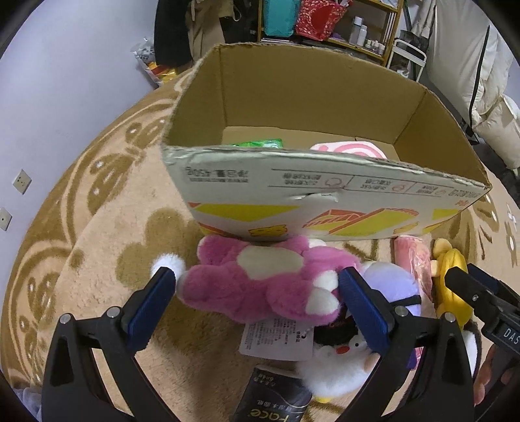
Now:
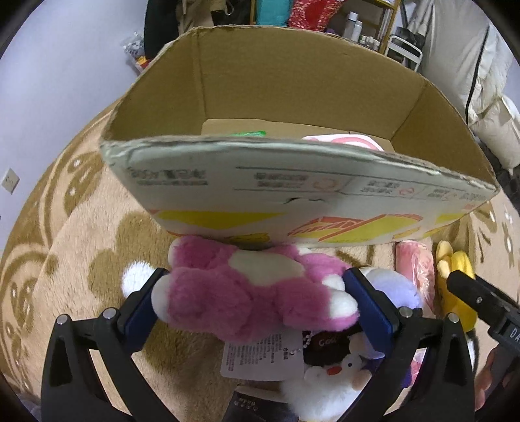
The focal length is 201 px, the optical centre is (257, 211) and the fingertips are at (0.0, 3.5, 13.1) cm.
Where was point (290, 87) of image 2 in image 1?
[302, 99]
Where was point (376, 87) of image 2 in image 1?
[379, 97]
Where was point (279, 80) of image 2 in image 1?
[291, 92]
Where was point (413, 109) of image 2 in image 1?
[413, 116]
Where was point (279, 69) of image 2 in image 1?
[291, 83]
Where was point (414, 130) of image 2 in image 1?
[414, 136]
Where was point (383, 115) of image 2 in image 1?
[386, 122]
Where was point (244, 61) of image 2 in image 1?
[261, 76]
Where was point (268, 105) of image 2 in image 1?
[281, 114]
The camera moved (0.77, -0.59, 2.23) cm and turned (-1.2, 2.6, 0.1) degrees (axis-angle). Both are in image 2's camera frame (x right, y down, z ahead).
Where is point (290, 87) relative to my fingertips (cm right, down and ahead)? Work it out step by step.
In image 1: (302, 99)
Lens distortion: too large to triangulate
Depth ≈ 16.2 cm
Right of the camera ≈ 3.2 cm
Down from the camera ≈ -11.7 cm
From the fingertips = (right, down, depth) − fingertips = (3.2, -11.7, 16.2) − (0.0, 3.5, 13.1) = (3.2, -15.2, 3.1) cm
Would closing now pinch that exact spot? no
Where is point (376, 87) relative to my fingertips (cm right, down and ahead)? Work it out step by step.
In image 1: (379, 97)
Lens distortion: too large to triangulate
Depth ≈ 14.7 cm
Right of the camera ≈ 12.1 cm
Down from the camera ≈ -12.5 cm
From the fingertips = (right, down, depth) − fingertips = (12.1, -12.5, 14.7) − (0.0, 3.5, 13.1) = (12.1, -16.0, 1.6) cm
Would closing now pinch that exact spot? no
